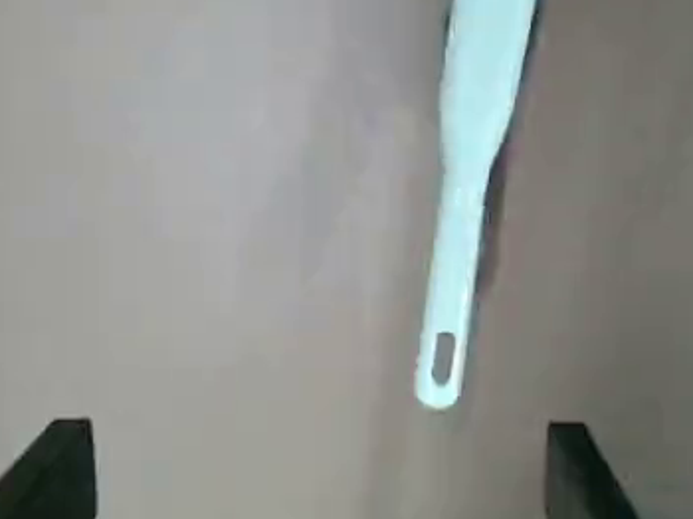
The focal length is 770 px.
Which direction and how far sideways to align the fingertips with the brush handle at (x=456, y=248)?
A. right 52mm
B. left 52mm
A

In gripper-forward terms, how far away is the brush handle at (x=456, y=248) from the tips?
A. 254mm
B. 424mm
A

